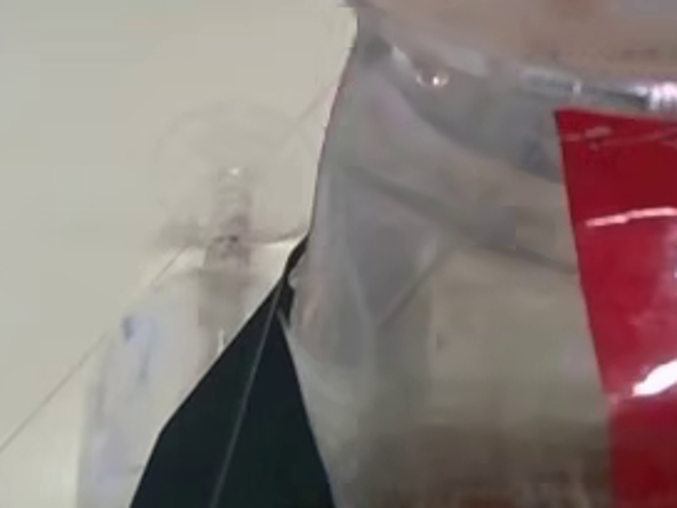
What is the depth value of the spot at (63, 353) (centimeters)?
about 39.2 cm

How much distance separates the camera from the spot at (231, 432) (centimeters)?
about 7.0 cm

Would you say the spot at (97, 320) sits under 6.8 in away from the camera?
no

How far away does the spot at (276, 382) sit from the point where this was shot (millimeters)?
about 73 mm

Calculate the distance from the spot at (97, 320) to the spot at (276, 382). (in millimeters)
about 342 mm

